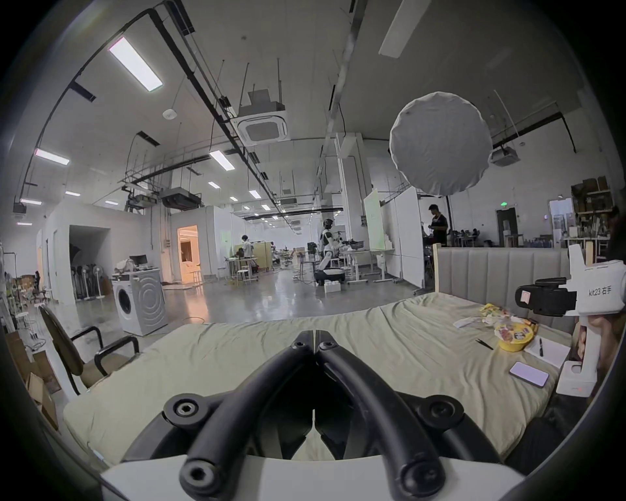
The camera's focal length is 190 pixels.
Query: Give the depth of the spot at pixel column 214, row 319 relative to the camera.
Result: The spot at pixel column 214, row 319 lies at roughly 2.59 m from the camera.
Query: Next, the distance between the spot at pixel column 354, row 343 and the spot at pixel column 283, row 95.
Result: Measured point to point, the spot at pixel column 354, row 343 and the spot at pixel column 283, row 95 are 5.79 m apart.
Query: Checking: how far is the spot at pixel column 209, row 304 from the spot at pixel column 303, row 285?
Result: The real-world distance between the spot at pixel column 209, row 304 and the spot at pixel column 303, row 285 is approximately 2.28 m.
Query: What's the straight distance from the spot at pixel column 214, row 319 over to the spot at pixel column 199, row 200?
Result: Straight-line distance, the spot at pixel column 214, row 319 to the spot at pixel column 199, row 200: 5.82 m.
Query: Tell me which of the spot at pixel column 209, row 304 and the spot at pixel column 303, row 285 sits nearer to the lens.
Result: Comparing how far the spot at pixel column 209, row 304 and the spot at pixel column 303, row 285 are from the camera, the nearer is the spot at pixel column 209, row 304.
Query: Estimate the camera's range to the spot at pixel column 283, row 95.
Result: Looking through the camera, the spot at pixel column 283, row 95 is about 3.93 m away.
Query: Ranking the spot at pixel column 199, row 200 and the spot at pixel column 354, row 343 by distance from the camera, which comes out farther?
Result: Of the spot at pixel column 199, row 200 and the spot at pixel column 354, row 343, the one sitting further away is the spot at pixel column 199, row 200.
